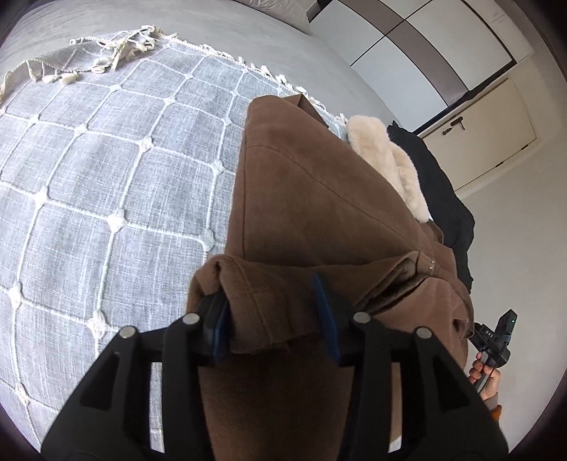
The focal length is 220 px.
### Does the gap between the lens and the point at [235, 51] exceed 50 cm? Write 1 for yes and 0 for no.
0

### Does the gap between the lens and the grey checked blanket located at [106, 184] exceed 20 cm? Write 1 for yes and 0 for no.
0

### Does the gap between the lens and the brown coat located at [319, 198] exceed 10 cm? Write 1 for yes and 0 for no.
1

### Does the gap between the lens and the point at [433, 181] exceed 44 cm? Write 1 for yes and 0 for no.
1

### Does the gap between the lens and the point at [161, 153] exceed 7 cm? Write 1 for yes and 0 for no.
1

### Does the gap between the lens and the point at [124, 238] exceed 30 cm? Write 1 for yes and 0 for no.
0

